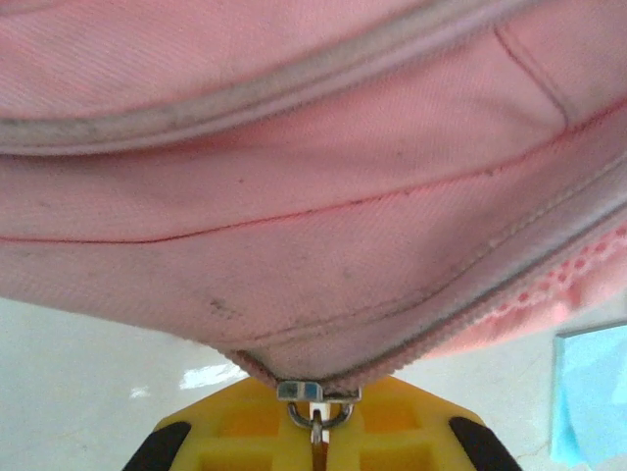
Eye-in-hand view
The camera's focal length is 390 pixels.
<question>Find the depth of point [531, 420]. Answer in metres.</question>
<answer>0.213</answer>
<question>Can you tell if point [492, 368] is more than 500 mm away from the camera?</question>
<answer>No</answer>
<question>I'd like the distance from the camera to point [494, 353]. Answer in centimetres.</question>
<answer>19.9</answer>
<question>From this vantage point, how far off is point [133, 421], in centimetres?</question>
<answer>16.1</answer>
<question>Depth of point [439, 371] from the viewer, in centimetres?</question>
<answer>19.3</answer>
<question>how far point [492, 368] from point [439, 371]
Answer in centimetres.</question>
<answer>3.1</answer>
